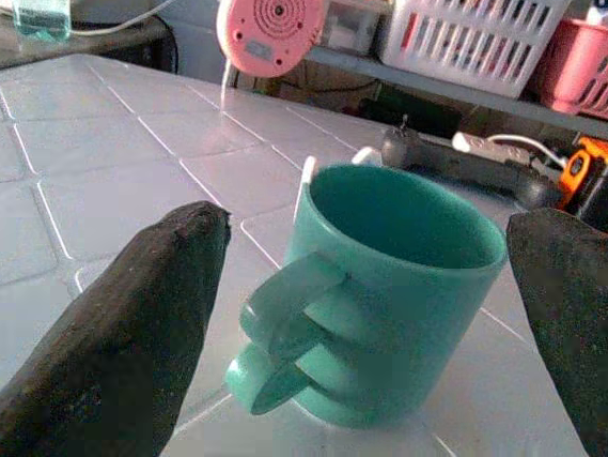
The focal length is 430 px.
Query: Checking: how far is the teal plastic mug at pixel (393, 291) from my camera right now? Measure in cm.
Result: 14.4 cm
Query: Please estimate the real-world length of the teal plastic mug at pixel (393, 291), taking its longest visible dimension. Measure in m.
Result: 0.118 m
